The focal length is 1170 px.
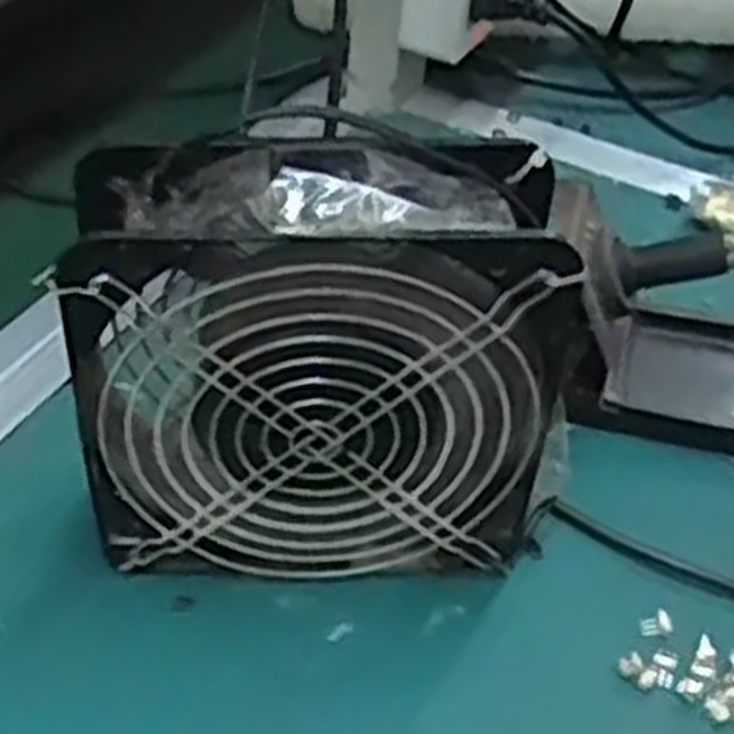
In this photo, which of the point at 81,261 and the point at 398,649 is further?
the point at 398,649

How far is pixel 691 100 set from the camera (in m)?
0.69

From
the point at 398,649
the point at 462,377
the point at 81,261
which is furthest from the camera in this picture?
the point at 398,649

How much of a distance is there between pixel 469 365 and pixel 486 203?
0.05 m

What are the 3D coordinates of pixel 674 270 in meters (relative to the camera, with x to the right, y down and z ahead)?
(0.118, -0.037, 0.460)

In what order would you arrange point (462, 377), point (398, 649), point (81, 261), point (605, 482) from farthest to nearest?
point (605, 482) → point (398, 649) → point (462, 377) → point (81, 261)

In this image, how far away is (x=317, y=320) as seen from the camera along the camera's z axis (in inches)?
13.42

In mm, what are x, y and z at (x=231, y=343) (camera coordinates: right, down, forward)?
(-40, -7, 344)

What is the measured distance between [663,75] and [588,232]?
0.977 feet

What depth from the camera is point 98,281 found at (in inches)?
12.77

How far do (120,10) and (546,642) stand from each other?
470mm

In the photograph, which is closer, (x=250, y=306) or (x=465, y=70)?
(x=250, y=306)

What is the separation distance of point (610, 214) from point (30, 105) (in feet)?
1.17

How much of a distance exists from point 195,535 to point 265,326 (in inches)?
3.72

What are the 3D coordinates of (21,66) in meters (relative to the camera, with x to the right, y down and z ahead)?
(-0.211, -0.182, 0.716)

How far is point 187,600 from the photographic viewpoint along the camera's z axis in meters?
0.41

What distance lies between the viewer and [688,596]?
42.4 centimetres

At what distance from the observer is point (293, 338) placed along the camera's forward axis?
34.5cm

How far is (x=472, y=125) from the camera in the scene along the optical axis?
2.173 feet

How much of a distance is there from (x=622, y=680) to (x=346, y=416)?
135 mm

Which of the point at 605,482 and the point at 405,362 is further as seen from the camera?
the point at 605,482

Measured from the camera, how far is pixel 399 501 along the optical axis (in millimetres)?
392

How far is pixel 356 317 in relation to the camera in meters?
0.34
